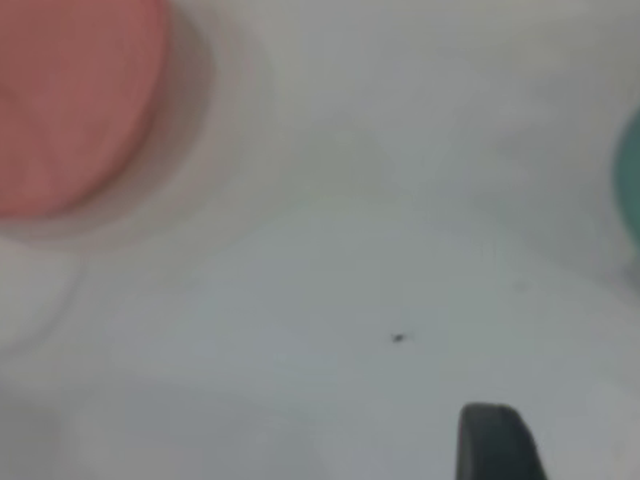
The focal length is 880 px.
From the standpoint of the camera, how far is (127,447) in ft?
1.477

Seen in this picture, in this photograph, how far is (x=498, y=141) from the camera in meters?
0.483

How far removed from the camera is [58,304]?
0.504 metres

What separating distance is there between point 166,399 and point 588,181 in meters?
0.244

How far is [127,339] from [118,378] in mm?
22

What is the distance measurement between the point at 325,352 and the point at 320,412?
31 millimetres

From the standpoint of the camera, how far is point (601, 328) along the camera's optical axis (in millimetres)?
420

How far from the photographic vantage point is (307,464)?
42.2 centimetres

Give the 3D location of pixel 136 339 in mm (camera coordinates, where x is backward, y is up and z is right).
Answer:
(-480, -54, -100)

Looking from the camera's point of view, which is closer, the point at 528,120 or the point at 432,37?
the point at 528,120

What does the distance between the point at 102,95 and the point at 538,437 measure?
32.2 centimetres

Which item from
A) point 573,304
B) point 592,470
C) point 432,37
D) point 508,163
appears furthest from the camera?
point 432,37

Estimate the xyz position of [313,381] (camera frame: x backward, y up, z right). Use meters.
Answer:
(-0.442, -0.071, -0.003)

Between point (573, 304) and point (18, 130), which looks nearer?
point (573, 304)

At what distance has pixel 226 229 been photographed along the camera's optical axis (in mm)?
500

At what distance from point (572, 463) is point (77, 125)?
1.112 ft

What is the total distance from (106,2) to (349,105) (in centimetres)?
17.7

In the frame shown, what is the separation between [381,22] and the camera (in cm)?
54.5

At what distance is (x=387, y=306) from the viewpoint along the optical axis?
1.482ft

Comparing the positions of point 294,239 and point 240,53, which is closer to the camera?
point 294,239

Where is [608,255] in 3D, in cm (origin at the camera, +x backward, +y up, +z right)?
(-43.6, -0.7, 14.0)

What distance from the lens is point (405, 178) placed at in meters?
0.487

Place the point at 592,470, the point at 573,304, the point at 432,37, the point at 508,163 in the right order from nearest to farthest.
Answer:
the point at 592,470
the point at 573,304
the point at 508,163
the point at 432,37
